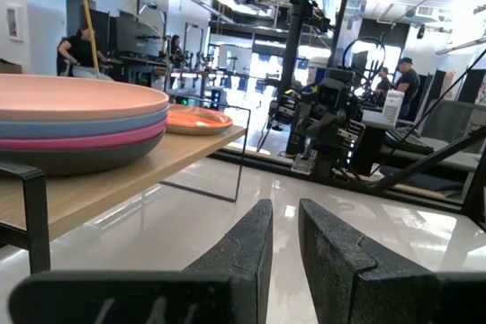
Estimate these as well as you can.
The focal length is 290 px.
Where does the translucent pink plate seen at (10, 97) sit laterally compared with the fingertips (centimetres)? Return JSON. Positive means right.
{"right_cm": -25.3}
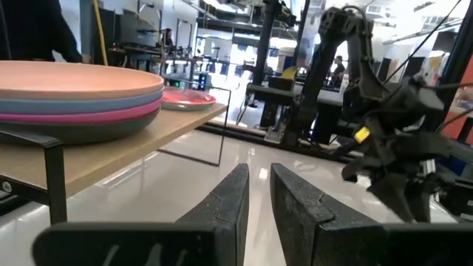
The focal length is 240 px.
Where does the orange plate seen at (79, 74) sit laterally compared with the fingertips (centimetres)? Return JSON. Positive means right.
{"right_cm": -20.3}
